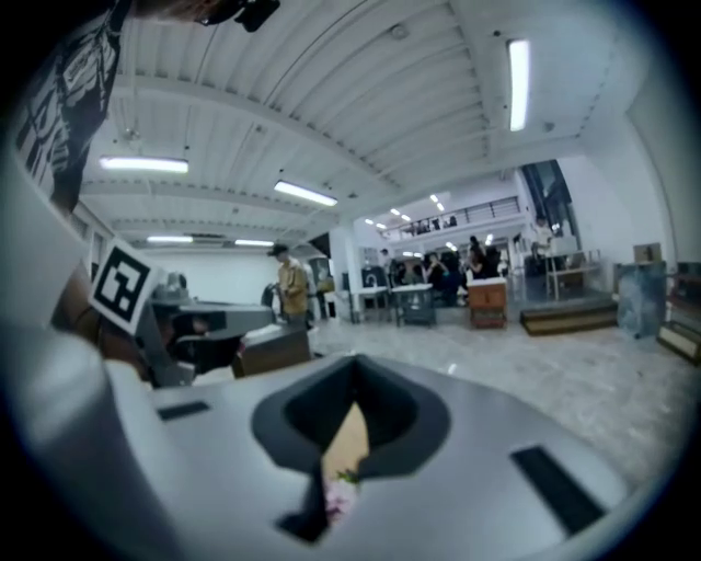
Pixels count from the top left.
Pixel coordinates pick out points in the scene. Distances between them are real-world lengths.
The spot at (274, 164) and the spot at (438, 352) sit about 3.52 m from each other.
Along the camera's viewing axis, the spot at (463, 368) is 1.39 m out.
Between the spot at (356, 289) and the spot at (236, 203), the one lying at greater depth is the spot at (356, 289).
